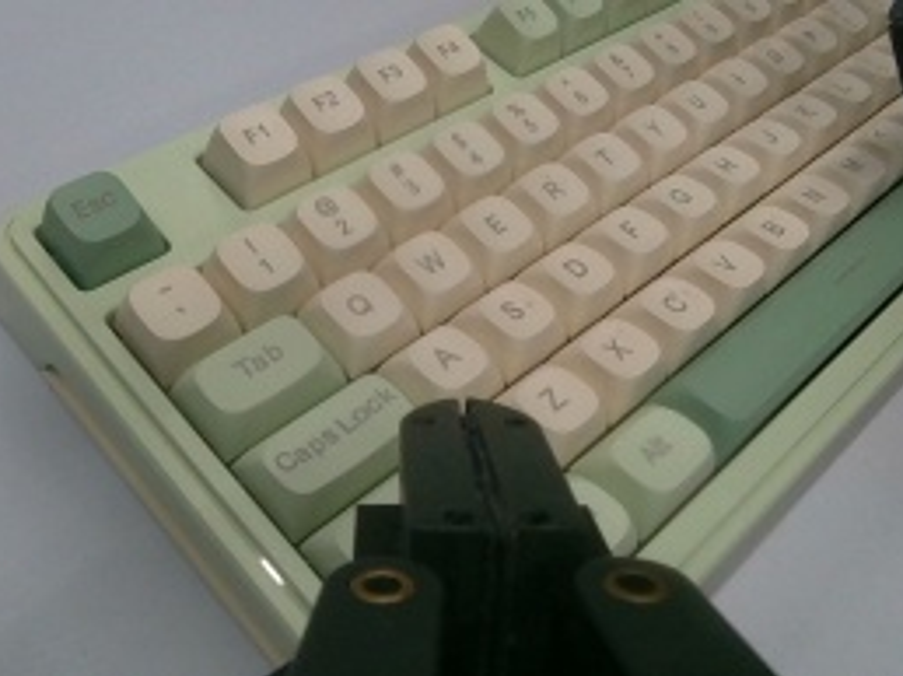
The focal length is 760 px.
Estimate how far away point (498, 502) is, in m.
0.082
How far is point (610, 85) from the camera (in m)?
0.190
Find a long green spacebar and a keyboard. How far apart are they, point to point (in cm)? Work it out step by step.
Long green spacebar: at (754, 366), depth ≈ 14.8 cm
Keyboard: at (614, 215), depth ≈ 16.8 cm
Difference across the image ≈ 4.1 cm
Depth difference = 16.8 - 14.8 = 2.0 cm
Straight-line distance = sqrt(difference across the image^2 + depth difference^2) = sqrt(4.1^2 + 2.0^2) = 4.6 cm
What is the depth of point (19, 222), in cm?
15.1
